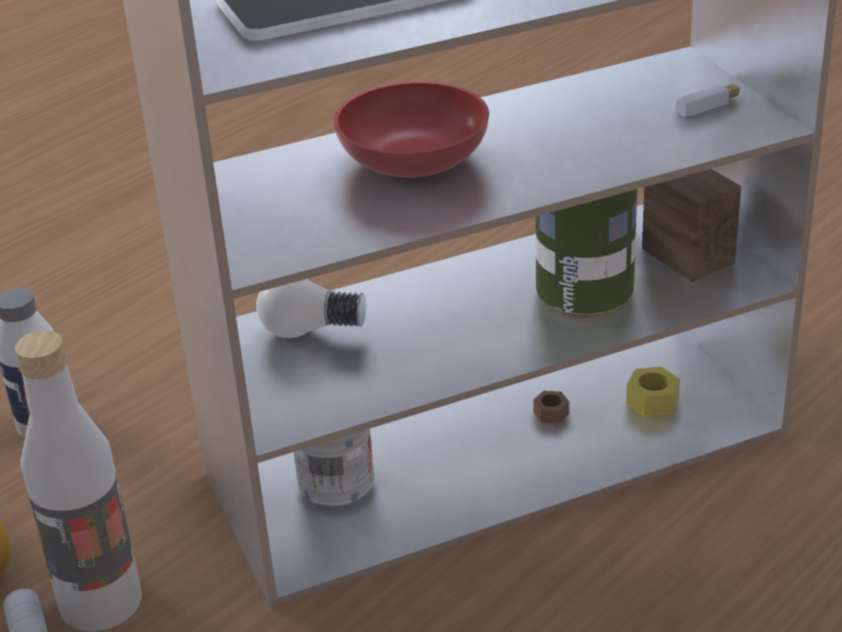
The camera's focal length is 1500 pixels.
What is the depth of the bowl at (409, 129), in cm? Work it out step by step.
Real size ≈ 10.3 cm
Opposite edges: (335, 129), (486, 129)
Size in pixels = 486 − 335 = 151 px
Distance = focal length × real size ÷ size in pixels = 1500 × 10.3 ÷ 151 = 102.3 cm
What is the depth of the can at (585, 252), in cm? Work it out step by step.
Real size ≈ 7.3 cm
Opposite edges: (535, 252), (635, 252)
Size in pixels = 635 − 535 = 100 px
Distance = focal length × real size ÷ size in pixels = 1500 × 7.3 ÷ 100 = 109.5 cm
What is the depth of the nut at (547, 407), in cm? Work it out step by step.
Real size ≈ 2.8 cm
Opposite edges: (534, 407), (568, 407)
Size in pixels = 568 − 534 = 34 px
Distance = focal length × real size ÷ size in pixels = 1500 × 2.8 ÷ 34 = 123.5 cm
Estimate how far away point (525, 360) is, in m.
1.077
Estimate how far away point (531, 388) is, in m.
1.267
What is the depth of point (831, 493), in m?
1.151
